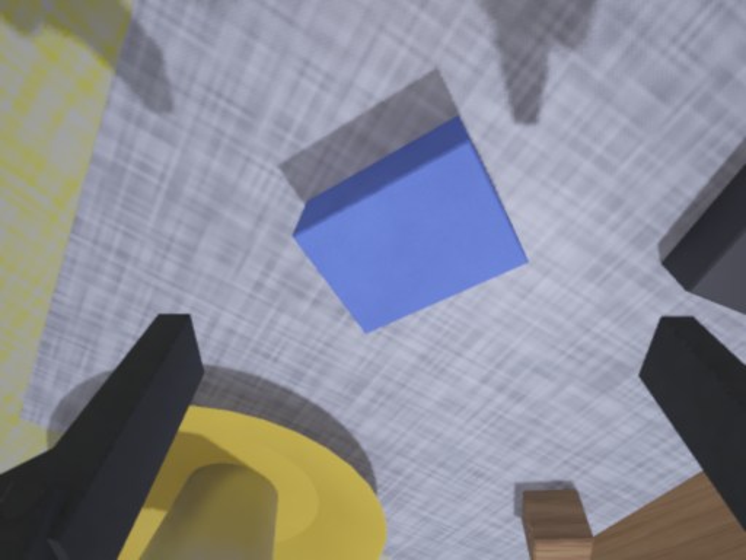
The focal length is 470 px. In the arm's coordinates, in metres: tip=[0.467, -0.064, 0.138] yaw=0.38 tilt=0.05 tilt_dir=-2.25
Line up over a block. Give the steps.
Block: at (410, 229)
Where the gripper would land: (416, 240)
Error right in the picture ≈ -0.002 m
Error up in the picture ≈ 0.003 m
Picture right, in the arm's axes = (cos(yaw), sin(yaw)) = (cos(0.38), sin(0.38)) = (0.929, 0.371)
Picture up, in the arm's axes = (-sin(yaw), cos(yaw)) = (-0.371, 0.929)
Move = error right · picture right + error up · picture up = -0.002 · (0.929, 0.371) + 0.003 · (-0.371, 0.929) = (-0.003, 0.002) m
Target = tip + move = (0.467, -0.064) + (-0.003, 0.002) = (0.464, -0.062) m
Distance to move = √((-0.003)² + 0.002²) = 0.004 m
Lined up already (within 0.02 m)? 0.004 < 0.02, so yes
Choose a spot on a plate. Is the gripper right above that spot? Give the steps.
Plate: at (299, 476)
Where the gripper would land: (416, 240)
Error right in the picture ≈ -0.056 m
Error up in the picture ≈ -0.159 m
Picture right, in the arm's axes = (cos(yaw), sin(yaw)) = (cos(0.38), sin(0.38)) = (0.929, 0.371)
Picture up, in the arm's axes = (-sin(yaw), cos(yaw)) = (-0.371, 0.929)
Move = error right · picture right + error up · picture up = -0.056 · (0.929, 0.371) + (-0.159) · (-0.371, 0.929) = (0.007, -0.168) m
Target = tip + move = (0.467, -0.064) + (0.007, -0.168) = (0.474, -0.232) m
Distance to move = √(0.007² + (-0.168)²) = 0.168 m
Lined up (within 0.02 m)? 0.168 ≥ 0.02, so no
